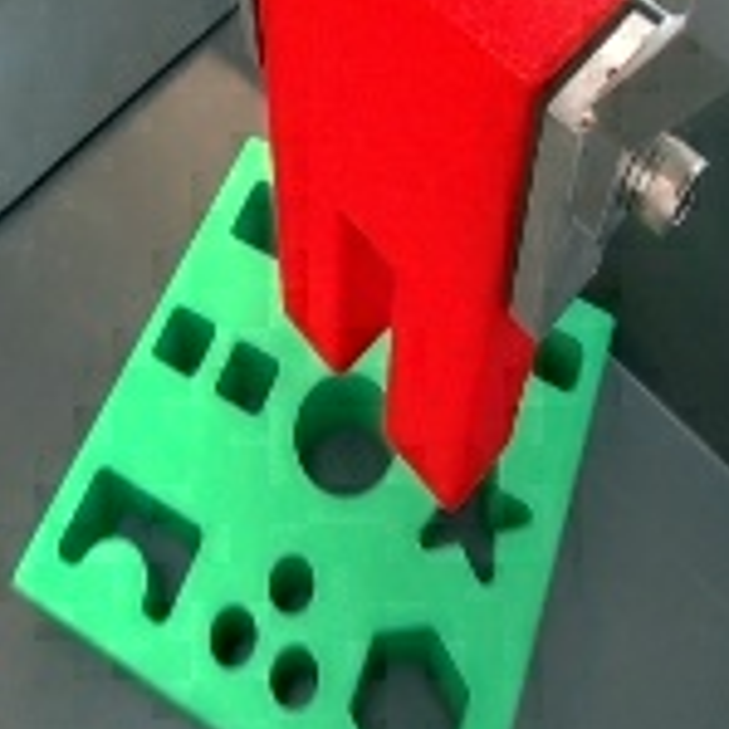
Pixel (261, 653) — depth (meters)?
0.352

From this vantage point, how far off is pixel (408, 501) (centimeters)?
37.8

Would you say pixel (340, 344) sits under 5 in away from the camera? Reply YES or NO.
NO

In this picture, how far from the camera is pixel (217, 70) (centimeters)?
54.6

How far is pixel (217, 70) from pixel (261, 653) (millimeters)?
328

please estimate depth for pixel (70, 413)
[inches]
17.7

